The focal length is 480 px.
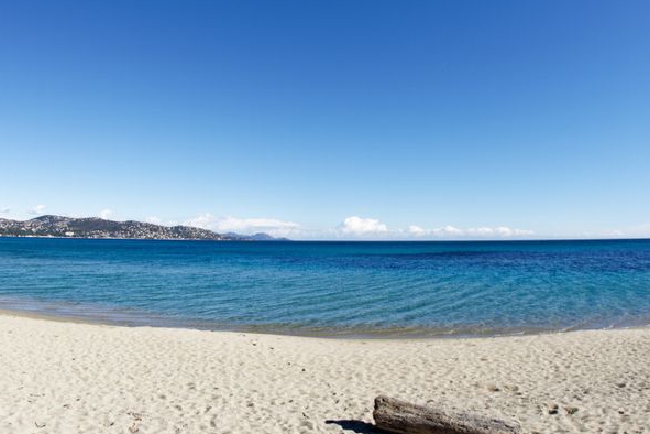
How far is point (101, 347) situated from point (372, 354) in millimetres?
9075

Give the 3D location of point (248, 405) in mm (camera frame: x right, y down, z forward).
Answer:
(-1709, 4085, 10370)

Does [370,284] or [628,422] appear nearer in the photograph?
[628,422]

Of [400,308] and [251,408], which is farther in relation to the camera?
[400,308]

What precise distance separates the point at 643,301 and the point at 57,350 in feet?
109

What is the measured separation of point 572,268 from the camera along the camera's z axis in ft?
203

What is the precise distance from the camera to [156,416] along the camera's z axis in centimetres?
935

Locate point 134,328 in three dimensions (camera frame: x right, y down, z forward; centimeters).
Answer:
(-811, 474, 1979)

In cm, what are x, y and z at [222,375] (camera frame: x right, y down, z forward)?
(-281, 427, 1286)

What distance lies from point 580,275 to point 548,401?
44.2 metres

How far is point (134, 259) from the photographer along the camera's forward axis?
77380 mm

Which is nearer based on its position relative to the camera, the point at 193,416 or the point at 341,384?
the point at 193,416

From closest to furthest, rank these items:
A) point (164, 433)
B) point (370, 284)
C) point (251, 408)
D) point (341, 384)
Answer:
1. point (164, 433)
2. point (251, 408)
3. point (341, 384)
4. point (370, 284)

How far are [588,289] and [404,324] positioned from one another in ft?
73.3

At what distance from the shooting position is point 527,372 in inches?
539

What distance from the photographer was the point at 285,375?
43.0ft

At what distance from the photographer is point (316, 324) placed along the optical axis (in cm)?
2339

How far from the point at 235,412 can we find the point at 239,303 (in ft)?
66.7

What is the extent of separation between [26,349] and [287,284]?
27015mm

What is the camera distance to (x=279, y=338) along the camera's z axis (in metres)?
18.8

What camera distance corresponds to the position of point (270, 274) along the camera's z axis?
166 ft

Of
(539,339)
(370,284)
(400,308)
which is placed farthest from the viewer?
(370,284)

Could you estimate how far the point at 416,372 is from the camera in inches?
542
